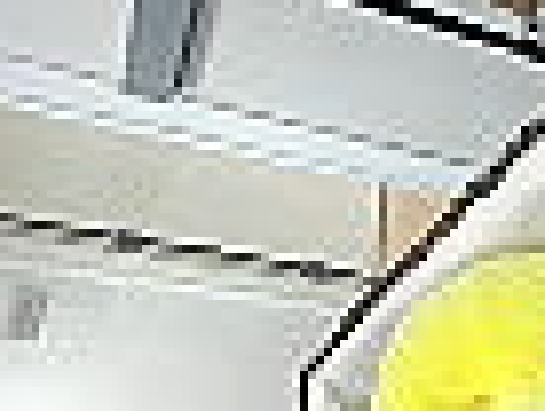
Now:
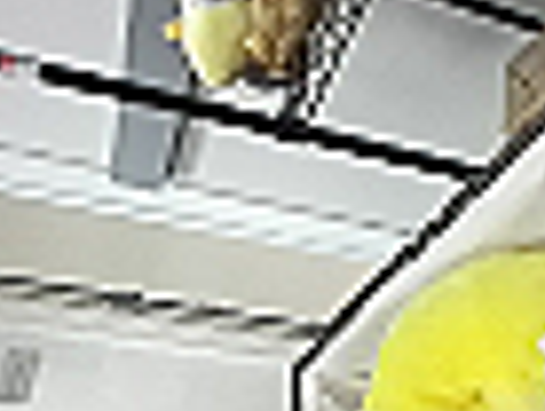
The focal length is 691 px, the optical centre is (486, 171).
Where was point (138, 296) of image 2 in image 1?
[139, 240]
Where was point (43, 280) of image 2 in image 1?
[47, 224]
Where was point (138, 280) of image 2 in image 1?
[139, 223]
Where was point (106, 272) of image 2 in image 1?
[108, 215]
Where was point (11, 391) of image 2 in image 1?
[19, 328]
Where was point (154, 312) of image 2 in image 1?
[155, 255]
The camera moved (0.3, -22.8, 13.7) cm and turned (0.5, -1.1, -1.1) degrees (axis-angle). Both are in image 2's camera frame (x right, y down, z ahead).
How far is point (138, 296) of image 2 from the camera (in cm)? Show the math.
Same point in image 1: (139, 240)
Lens distortion: small
Corrected for the turn = (139, 240) rotated by (-0.5, 1.1, 1.1) degrees = (154, 239)
Parallax in y = 239 - 296 = -57 px
Pixels from centre = 239 - 171 = 68 px
Depth = (focal length * move down - pixels from centre * move ahead) / parallax = (691 * (-22.8) - 68 * 13.7) / (-57) = (-15754.8 - 931.6) / (-57) = -16686.4 / (-57) = 292.7 cm
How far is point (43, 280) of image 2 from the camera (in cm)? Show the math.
Same point in image 1: (47, 224)
Lens distortion: small
Corrected for the turn = (47, 224) rotated by (-0.5, 1.1, 1.1) degrees = (64, 221)
Parallax in y = 221 - 280 = -59 px
Pixels from centre = 221 - 171 = 50 px
Depth = (focal length * move down - pixels from centre * move ahead) / parallax = (691 * (-22.8) - 50 * 13.7) / (-59) = (-15754.8 - 685) / (-59) = -16439.8 / (-59) = 278.6 cm
